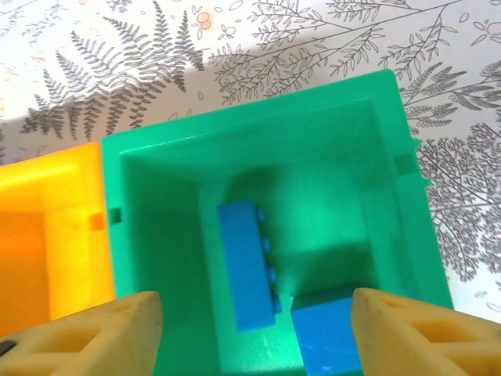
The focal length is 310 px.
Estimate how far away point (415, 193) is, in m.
0.102
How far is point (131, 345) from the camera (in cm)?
7.2
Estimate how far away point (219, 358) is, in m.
0.182
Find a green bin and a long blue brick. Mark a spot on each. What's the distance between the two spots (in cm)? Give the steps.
Green bin: pixel (258, 117), depth ~ 11.6 cm
Long blue brick: pixel (247, 266), depth ~ 16.2 cm
Offset in the image plane ~ 6.8 cm
Depth offset = 16.2 - 11.6 = 4.6 cm
Straight-line distance = sqrt(offset in the image plane**2 + depth offset**2) = sqrt(6.8**2 + 4.6**2) = 8.2 cm
